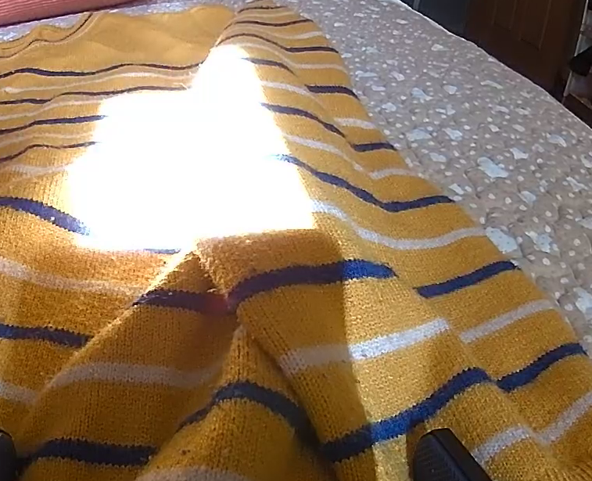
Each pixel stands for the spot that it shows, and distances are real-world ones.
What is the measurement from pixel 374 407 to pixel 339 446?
13 mm

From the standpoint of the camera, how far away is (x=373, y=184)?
22.2cm

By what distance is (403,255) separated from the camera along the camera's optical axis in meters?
0.186

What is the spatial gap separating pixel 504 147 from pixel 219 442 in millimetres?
301

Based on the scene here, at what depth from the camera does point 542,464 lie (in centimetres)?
10.6

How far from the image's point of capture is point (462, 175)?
0.910 feet

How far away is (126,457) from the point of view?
0.342ft

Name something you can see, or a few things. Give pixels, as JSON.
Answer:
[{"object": "sweater", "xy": [37, 378]}]

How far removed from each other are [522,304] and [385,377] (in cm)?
8.3

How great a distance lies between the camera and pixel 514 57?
265.4 cm

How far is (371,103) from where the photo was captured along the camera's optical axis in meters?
0.340

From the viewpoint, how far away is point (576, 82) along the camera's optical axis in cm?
204.7

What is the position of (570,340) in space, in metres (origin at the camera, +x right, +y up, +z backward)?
(0.102, -0.033, -0.152)

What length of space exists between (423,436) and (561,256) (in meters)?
0.178

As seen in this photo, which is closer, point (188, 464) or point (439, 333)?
point (188, 464)

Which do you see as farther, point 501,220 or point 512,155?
point 512,155

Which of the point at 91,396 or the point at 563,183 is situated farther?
the point at 563,183

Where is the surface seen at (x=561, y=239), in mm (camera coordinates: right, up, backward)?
(153, 4, -245)
